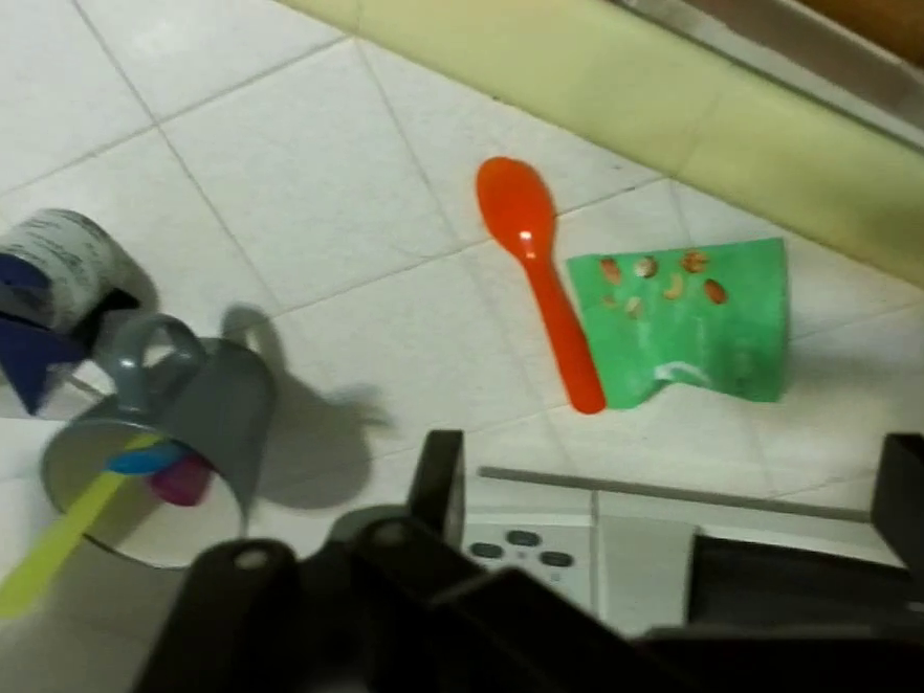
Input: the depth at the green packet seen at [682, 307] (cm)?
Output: Looks like 37.2 cm.
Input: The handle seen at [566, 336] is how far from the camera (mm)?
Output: About 403 mm.
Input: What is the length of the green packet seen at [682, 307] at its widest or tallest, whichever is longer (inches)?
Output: About 3.8 in.
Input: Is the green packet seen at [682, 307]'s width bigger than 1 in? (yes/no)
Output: Yes
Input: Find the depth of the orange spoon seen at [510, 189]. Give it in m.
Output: That's 0.361 m.
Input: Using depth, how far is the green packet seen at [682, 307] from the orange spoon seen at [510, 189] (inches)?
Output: That's roughly 3.9 in.
